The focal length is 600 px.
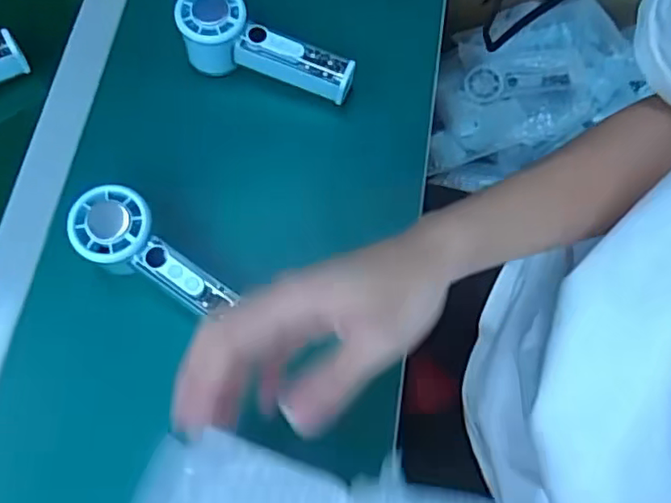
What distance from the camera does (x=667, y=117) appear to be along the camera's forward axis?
1.194ft

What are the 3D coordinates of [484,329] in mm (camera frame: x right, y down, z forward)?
(131, 68, 542)

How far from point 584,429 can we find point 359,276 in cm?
17.9

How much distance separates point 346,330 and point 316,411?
0.042m

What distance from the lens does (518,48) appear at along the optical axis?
0.887 metres

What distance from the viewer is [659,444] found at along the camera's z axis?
12.79 inches

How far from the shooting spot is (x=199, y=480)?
23.1 cm

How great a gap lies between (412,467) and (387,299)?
1.053 feet

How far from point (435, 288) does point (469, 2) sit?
0.797m

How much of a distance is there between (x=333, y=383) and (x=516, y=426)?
0.257m

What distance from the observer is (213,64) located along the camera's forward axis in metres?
0.501

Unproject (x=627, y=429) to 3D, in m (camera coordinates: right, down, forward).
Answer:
(0.161, 0.097, 0.342)

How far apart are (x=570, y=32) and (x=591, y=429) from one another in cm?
69.2

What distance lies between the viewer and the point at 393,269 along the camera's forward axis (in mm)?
309

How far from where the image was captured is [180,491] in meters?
0.227

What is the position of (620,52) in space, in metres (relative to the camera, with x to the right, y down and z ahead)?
(0.407, -0.288, 0.852)

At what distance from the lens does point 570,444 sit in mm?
385

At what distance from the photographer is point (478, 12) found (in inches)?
37.70
